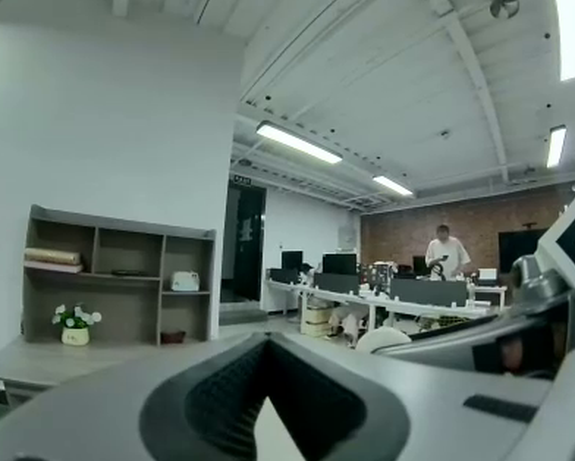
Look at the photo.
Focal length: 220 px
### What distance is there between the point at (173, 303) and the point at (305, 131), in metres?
about 2.612 metres

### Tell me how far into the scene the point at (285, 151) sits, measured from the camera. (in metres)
about 3.344 metres

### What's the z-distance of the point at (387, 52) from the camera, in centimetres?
about 149.0 centimetres

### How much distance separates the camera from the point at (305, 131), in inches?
about 110.5 inches

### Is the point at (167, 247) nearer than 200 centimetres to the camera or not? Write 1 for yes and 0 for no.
1

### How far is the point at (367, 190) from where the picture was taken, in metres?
about 4.828 metres

